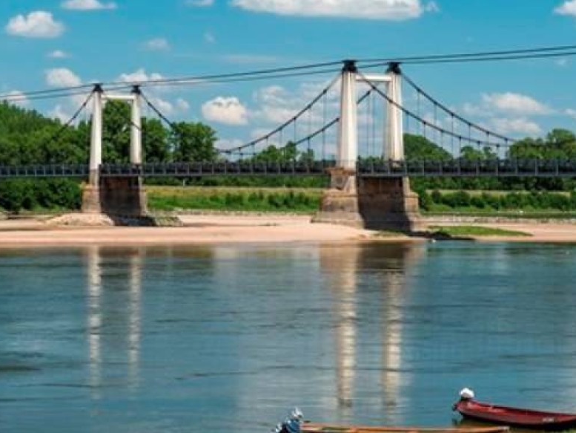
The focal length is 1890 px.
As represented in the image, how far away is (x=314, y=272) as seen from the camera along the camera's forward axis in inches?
2835

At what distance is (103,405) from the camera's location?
3245 centimetres

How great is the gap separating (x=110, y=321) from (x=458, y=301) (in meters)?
12.5

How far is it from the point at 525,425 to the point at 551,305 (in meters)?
25.9

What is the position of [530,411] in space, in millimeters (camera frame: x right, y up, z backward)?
(3823, -3075, -29760)

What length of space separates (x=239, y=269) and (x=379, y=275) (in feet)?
21.2

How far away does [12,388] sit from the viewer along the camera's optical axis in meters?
34.8

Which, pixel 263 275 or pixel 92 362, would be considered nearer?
pixel 92 362

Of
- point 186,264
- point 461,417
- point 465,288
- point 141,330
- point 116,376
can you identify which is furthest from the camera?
point 186,264

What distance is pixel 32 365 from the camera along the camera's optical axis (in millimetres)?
38436

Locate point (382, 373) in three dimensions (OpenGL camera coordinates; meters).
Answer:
(1.86, -3.09, -37.20)

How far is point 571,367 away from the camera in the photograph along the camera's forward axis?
38.6 m

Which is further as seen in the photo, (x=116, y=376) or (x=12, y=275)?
(x=12, y=275)

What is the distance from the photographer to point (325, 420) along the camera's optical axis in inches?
1200

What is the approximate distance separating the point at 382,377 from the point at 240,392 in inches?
138

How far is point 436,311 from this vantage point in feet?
172

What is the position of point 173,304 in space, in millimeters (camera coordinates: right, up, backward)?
(-3313, -2539, -54698)

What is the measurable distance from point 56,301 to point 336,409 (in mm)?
24631

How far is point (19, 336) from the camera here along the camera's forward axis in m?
44.5

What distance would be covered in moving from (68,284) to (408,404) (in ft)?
104

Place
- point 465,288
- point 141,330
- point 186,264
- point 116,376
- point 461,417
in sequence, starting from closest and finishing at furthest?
point 461,417, point 116,376, point 141,330, point 465,288, point 186,264

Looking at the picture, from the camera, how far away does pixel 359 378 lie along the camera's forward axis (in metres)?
36.3

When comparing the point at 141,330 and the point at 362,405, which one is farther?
the point at 141,330
